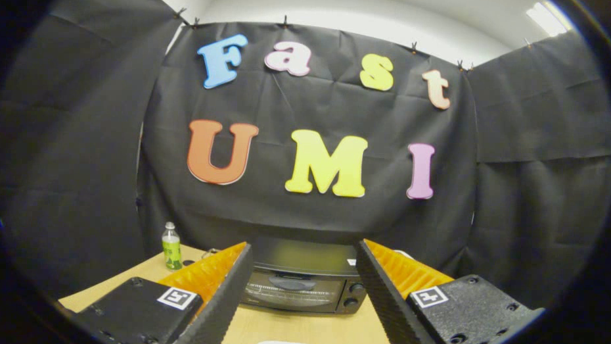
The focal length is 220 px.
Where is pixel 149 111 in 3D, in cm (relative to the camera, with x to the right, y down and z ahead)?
(-72.9, -31.8, 77.3)

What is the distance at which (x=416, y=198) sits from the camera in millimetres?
903

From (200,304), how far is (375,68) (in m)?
1.25

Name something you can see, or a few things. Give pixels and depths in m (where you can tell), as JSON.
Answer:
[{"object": "wooden bench", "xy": [353, 343]}, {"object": "green-labelled bottle", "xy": [171, 246], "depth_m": 0.527}]

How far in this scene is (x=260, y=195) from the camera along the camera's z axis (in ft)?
2.79

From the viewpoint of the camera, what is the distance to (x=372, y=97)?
0.98 meters

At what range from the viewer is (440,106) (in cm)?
99.4

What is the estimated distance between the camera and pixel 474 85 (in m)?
0.97

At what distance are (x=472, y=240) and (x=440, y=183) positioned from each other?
1.473 feet

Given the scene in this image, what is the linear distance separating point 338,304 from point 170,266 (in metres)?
0.52

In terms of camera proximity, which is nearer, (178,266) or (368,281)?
(368,281)

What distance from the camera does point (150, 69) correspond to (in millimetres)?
695

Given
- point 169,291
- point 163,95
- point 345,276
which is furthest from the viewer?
point 163,95

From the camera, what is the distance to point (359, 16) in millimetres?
1064

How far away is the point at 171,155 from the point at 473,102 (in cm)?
171.6

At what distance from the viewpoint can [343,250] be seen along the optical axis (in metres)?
0.62

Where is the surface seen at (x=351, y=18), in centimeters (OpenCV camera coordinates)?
(31.2, -117.7, 105.7)
